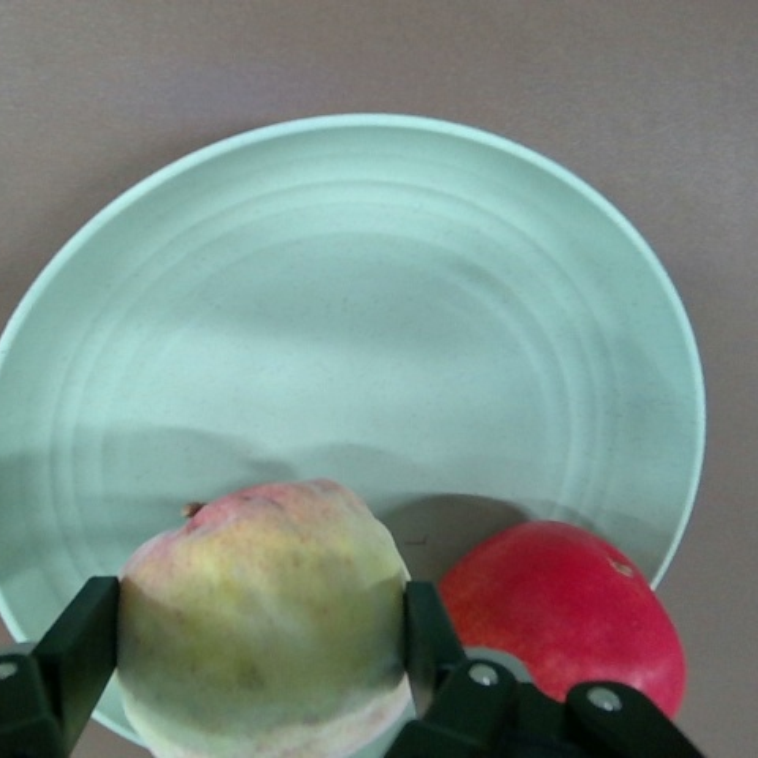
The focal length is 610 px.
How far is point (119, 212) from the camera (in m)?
0.163
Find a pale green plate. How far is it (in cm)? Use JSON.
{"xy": [335, 315], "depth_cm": 19.0}
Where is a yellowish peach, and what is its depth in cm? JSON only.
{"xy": [267, 616], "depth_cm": 12.8}
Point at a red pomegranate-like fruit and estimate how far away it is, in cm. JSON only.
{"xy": [564, 608], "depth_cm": 16.8}
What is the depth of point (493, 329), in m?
0.195
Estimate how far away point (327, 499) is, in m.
0.151
